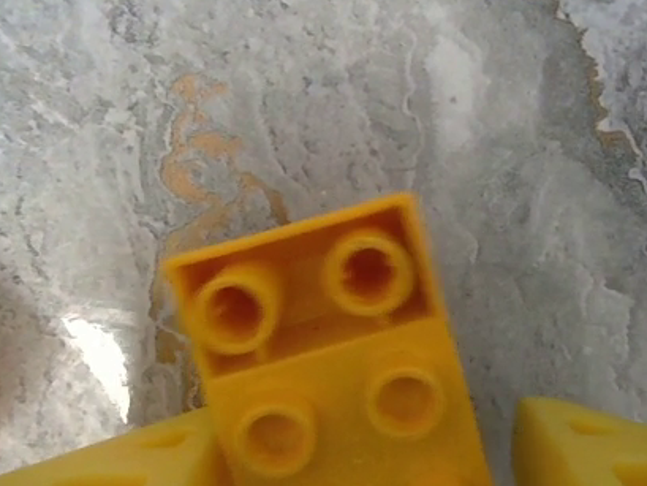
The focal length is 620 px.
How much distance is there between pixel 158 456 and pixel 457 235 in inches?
1.99

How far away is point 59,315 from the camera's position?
9.8cm

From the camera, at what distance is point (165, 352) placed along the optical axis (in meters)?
0.098

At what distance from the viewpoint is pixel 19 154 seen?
0.093 meters

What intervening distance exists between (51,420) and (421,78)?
7.7 cm

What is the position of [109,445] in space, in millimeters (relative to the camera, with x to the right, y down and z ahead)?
(-26, 25, 81)

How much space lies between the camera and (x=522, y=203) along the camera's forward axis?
0.302 feet

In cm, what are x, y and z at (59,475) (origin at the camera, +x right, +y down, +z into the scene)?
(-3.0, 2.6, 7.4)

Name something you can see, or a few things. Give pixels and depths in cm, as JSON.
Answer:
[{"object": "yellow-orange brick", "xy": [339, 401], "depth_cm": 7.4}]

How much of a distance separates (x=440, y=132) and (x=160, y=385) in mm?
58

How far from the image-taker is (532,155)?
9.1cm

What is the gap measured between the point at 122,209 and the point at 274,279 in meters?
0.033

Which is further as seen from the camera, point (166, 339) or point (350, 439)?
point (166, 339)

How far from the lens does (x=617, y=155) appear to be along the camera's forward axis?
9.0cm

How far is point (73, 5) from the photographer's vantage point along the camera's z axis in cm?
8.9

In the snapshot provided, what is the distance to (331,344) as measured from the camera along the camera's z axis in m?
0.073

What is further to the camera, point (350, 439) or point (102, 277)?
point (102, 277)
